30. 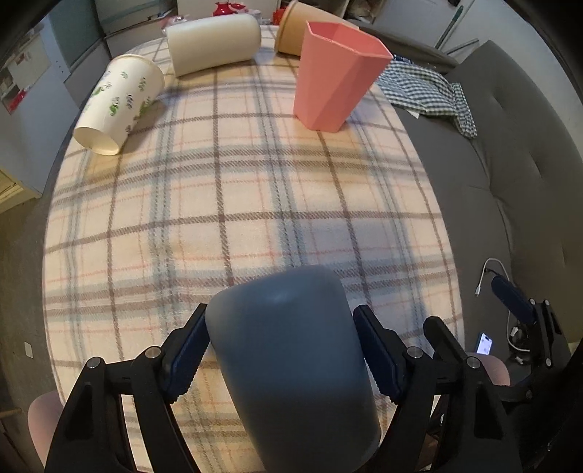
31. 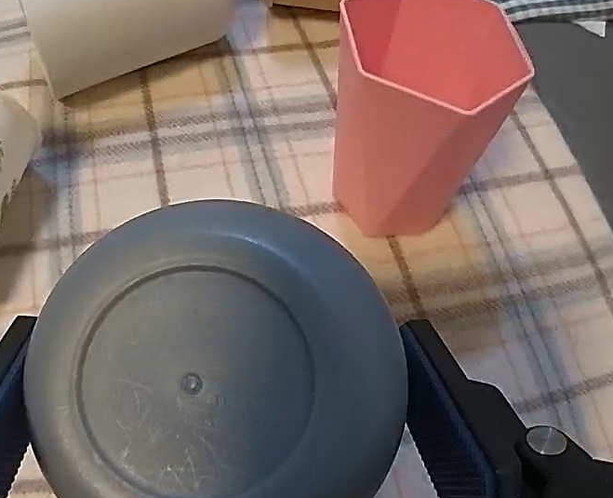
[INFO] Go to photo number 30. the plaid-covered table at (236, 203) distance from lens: 15.7 centimetres
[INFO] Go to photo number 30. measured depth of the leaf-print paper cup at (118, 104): 11.5 centimetres
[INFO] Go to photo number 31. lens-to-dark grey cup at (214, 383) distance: 8.6 centimetres
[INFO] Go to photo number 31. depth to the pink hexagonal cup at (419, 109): 16.9 centimetres
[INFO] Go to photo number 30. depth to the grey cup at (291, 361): 7.4 centimetres
